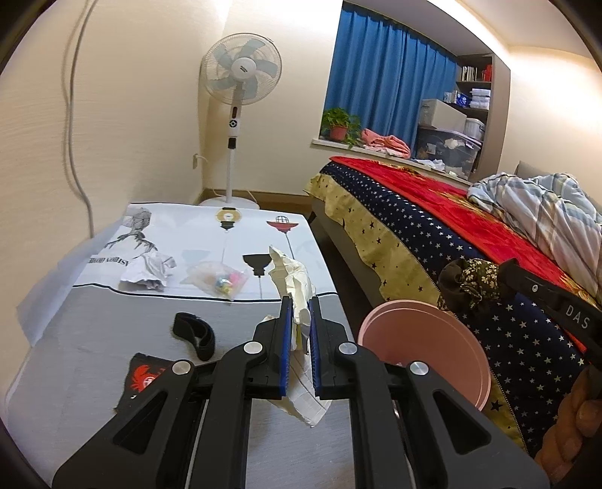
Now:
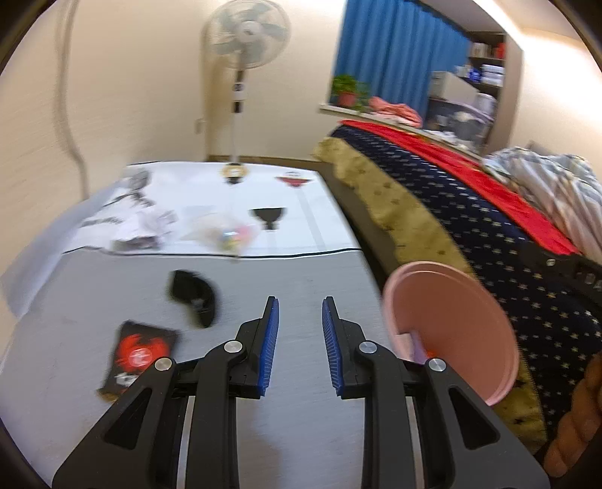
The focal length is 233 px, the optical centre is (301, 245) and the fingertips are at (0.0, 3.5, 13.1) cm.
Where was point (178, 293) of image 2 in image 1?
[180, 332]
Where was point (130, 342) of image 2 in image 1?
[141, 371]
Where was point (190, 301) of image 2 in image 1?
[190, 338]
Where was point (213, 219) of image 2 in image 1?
[209, 267]
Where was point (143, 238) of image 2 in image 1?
[148, 281]
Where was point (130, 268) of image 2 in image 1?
[137, 307]
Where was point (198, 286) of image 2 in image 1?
[197, 326]
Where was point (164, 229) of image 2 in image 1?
[166, 273]
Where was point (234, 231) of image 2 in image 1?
[227, 278]
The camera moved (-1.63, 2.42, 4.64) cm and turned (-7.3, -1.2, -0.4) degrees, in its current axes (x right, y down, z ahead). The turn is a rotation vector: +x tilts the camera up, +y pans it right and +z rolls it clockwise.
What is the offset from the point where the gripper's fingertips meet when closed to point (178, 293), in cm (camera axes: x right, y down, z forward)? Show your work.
Same point in image 1: (180, 332)
Lens distortion: too large to triangulate
Estimated depth ≈ 20.9 cm
Right of the camera ≈ -12.5 cm
Down from the camera ≈ 4.9 cm
Offset = (right, down, depth) − fingertips = (-12.5, 4.9, 20.9) − (0.0, 3.5, 13.1) = (-12.5, 1.4, 7.8) cm
Between the fingers? no
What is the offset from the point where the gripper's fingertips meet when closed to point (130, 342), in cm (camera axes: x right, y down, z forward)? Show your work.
Same point in image 1: (141, 371)
Lens distortion: too large to triangulate
Estimated depth ≈ 15.6 cm
Right of the camera ≈ -15.6 cm
Down from the camera ≈ 8.9 cm
Offset = (right, down, depth) − fingertips = (-15.6, 8.9, 15.6) − (0.0, 3.5, 13.1) = (-15.6, 5.4, 2.5) cm
Between the fingers? no
